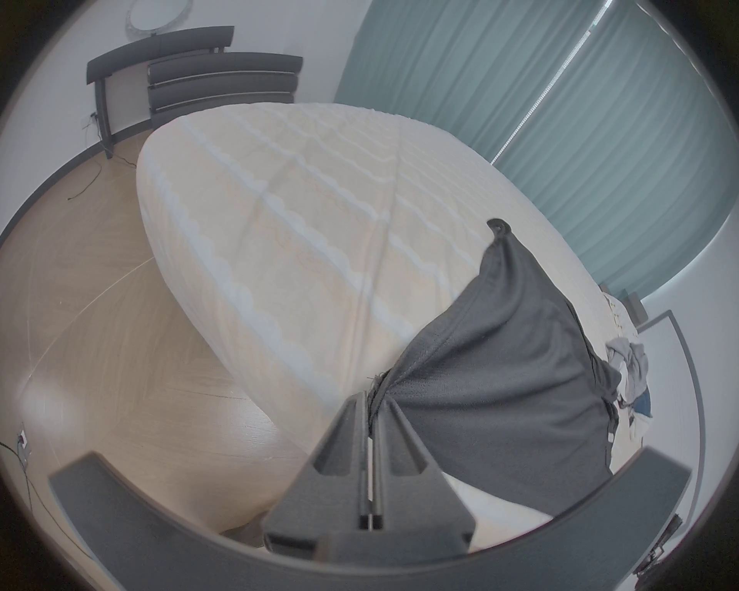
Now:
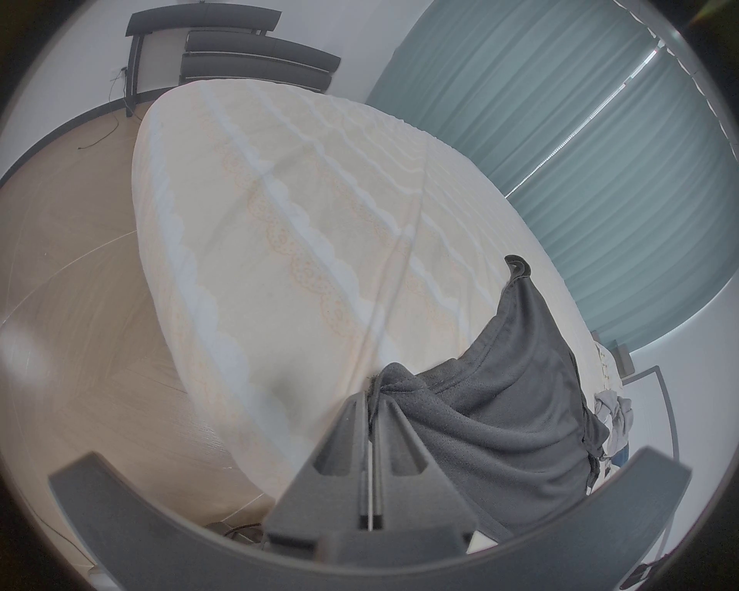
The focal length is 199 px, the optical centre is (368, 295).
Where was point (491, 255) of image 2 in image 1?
[471, 222]
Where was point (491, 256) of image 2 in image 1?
[471, 222]
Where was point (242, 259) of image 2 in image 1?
[262, 259]
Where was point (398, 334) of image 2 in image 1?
[385, 294]
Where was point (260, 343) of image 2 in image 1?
[286, 312]
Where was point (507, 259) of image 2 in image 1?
[490, 223]
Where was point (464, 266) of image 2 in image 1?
[442, 235]
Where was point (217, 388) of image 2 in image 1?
[260, 348]
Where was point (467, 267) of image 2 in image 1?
[445, 235]
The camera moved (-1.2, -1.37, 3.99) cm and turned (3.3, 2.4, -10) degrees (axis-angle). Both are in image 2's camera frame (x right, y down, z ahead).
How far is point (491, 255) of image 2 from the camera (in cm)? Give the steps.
Match in image 1: (471, 222)
Lens distortion: too large to triangulate
Depth by eye ≈ 27.2 cm
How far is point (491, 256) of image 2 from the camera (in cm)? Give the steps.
Match in image 1: (471, 222)
Lens distortion: too large to triangulate
Depth by eye ≈ 27.2 cm
